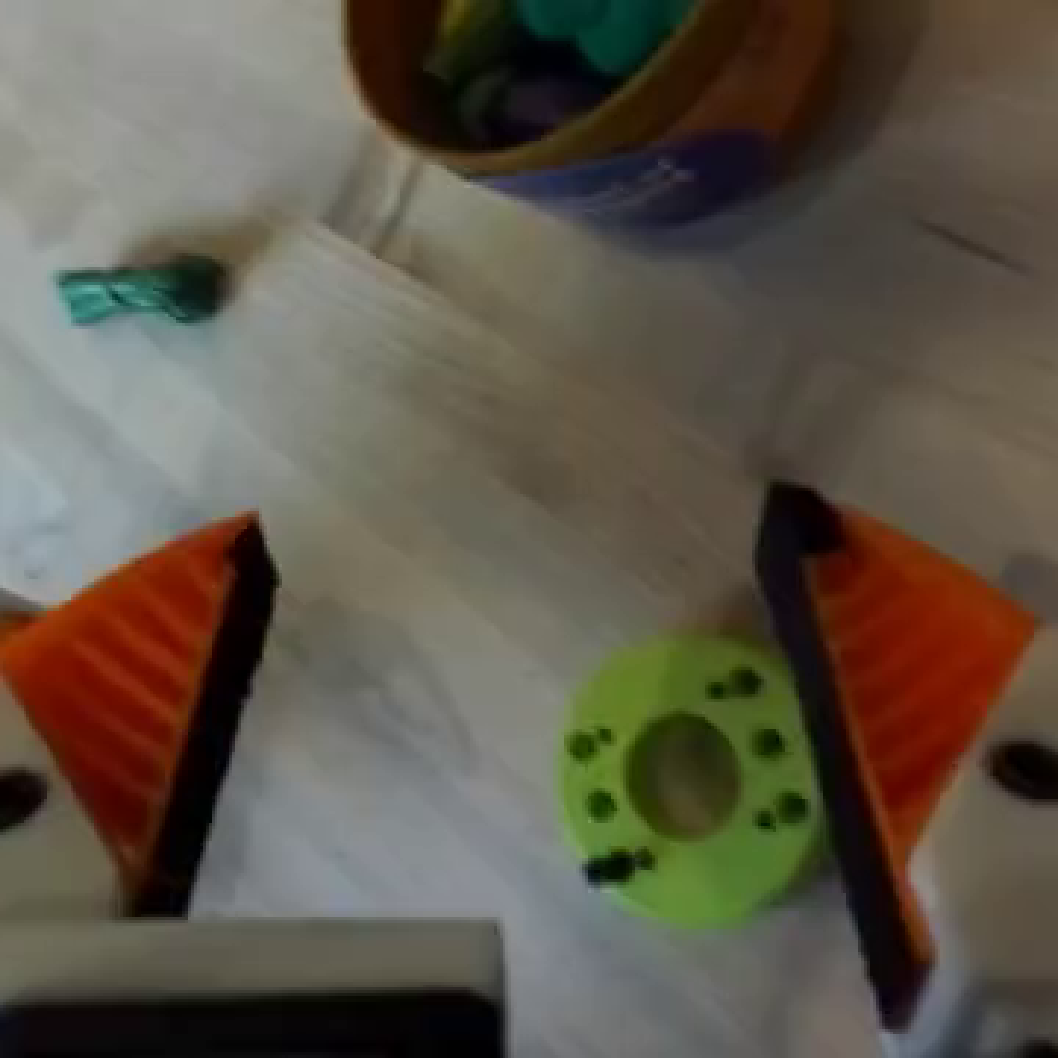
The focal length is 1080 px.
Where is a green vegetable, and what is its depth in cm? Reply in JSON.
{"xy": [142, 292], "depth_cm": 49.4}
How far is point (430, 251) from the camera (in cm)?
45.8
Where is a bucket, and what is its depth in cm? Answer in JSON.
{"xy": [618, 104], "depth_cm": 29.0}
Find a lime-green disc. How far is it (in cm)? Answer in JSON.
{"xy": [683, 777], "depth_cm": 35.0}
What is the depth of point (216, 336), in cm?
50.9
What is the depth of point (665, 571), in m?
0.375
